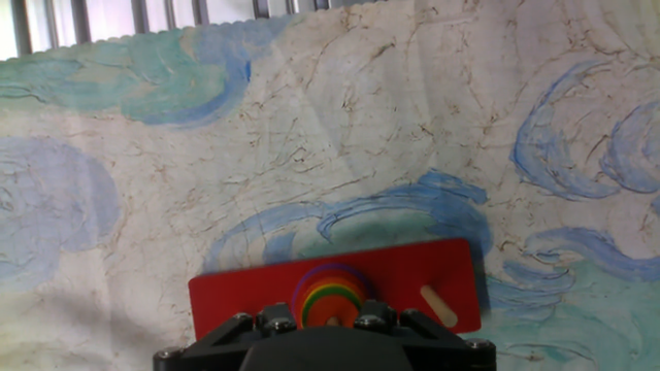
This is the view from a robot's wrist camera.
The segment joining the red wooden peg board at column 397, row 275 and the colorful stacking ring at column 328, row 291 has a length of 72 millimeters.
